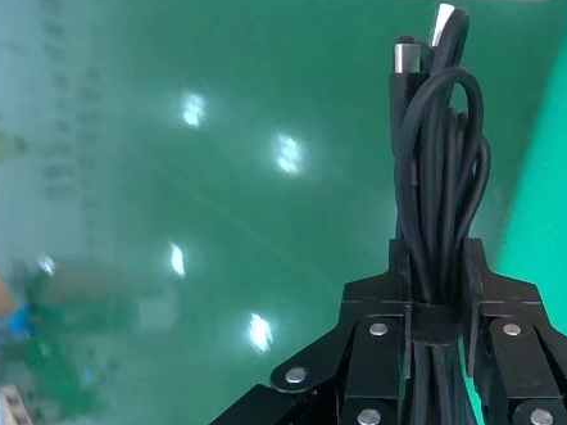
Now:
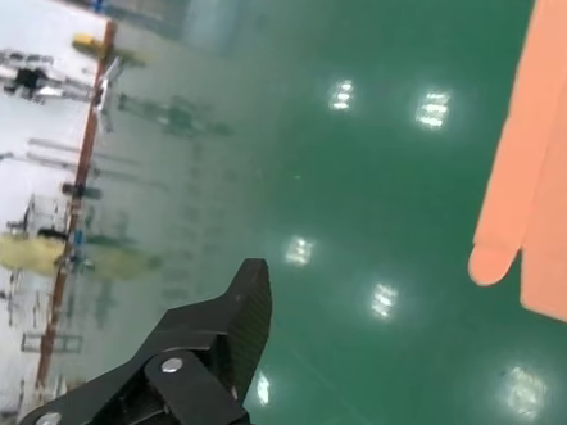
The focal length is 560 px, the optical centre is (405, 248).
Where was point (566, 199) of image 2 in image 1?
out of view
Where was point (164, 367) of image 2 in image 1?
on the gripper
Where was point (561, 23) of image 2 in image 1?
out of view
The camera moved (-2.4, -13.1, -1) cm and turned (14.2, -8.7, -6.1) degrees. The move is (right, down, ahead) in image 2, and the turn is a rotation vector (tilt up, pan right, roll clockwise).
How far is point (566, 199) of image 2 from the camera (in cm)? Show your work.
Same point in image 1: out of view, so can't triangulate
Depth: about 44.6 cm
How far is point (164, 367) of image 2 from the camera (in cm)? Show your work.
Same point in image 1: it moves with the camera, so can't triangulate
Depth: about 10.8 cm
